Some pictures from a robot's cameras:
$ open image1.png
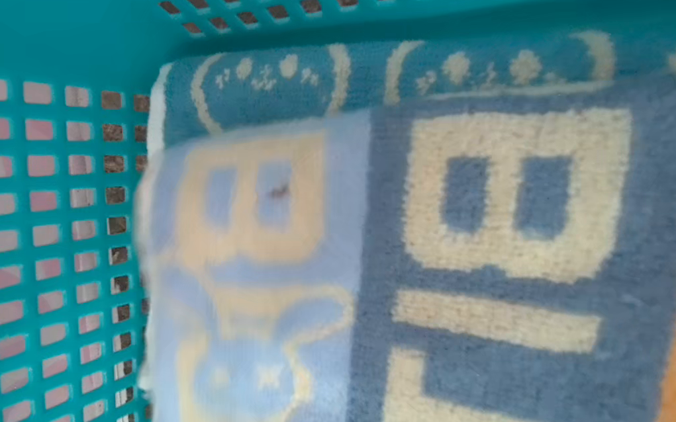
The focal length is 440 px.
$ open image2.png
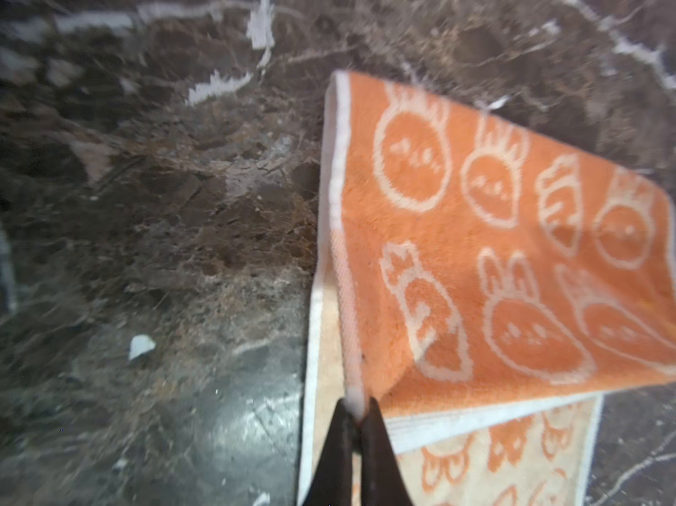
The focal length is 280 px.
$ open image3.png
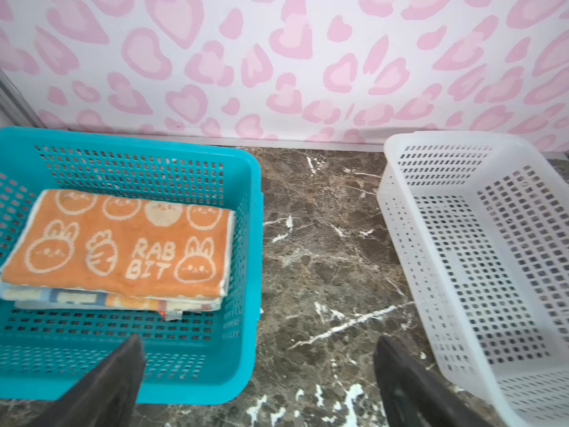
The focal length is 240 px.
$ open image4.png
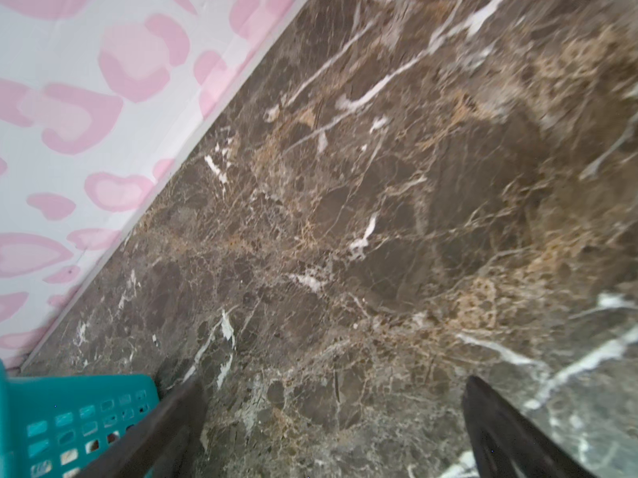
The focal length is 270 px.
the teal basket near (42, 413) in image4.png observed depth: 174 mm
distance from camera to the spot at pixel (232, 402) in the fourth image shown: 211 mm
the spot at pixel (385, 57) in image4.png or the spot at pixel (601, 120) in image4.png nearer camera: The spot at pixel (601, 120) in image4.png
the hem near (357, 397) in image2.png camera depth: 87 mm
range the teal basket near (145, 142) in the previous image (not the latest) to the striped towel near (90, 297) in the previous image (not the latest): 190 mm
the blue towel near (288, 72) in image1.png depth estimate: 137 mm
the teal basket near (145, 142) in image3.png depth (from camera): 296 mm
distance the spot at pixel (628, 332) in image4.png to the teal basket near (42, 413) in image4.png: 316 mm
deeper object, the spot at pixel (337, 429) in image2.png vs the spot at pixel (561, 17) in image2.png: The spot at pixel (561, 17) in image2.png
